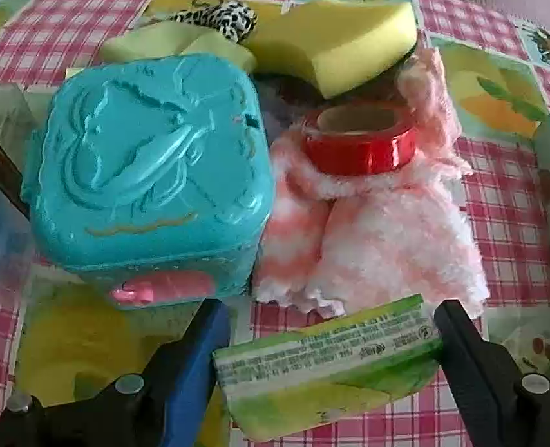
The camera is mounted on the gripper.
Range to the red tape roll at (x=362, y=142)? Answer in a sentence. As far as I can tell, the red tape roll at (x=362, y=142) is 156 mm from the camera.
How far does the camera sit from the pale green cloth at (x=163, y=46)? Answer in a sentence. The pale green cloth at (x=163, y=46) lies at roughly 215 mm from the camera.
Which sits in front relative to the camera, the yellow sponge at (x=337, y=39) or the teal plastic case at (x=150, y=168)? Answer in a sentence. Of the yellow sponge at (x=337, y=39) and the teal plastic case at (x=150, y=168), the one in front from the camera's view is the teal plastic case.
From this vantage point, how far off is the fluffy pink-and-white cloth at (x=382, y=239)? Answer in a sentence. Looking through the camera, the fluffy pink-and-white cloth at (x=382, y=239) is about 155 mm away.
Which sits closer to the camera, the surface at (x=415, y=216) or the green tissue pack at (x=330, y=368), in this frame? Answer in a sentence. When the surface at (x=415, y=216) and the green tissue pack at (x=330, y=368) are compared by distance to the camera, the closer is the green tissue pack at (x=330, y=368).
